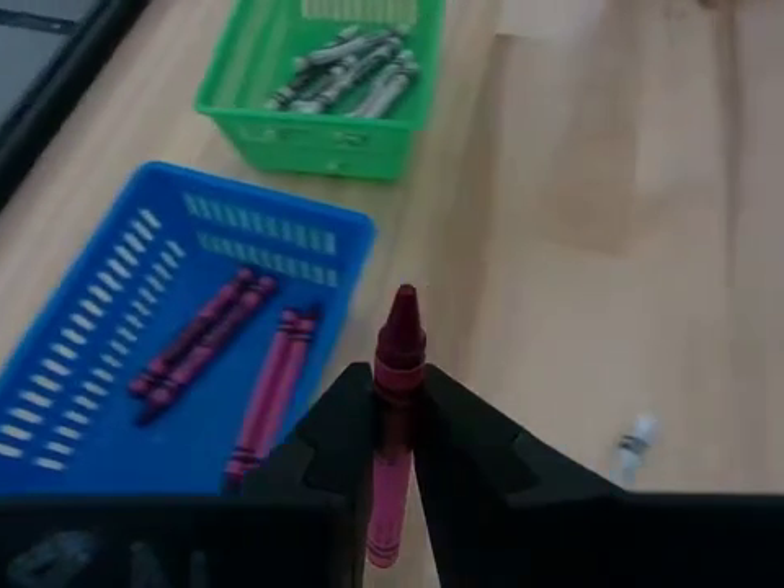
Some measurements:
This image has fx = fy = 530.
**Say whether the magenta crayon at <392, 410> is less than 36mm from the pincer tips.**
Yes.

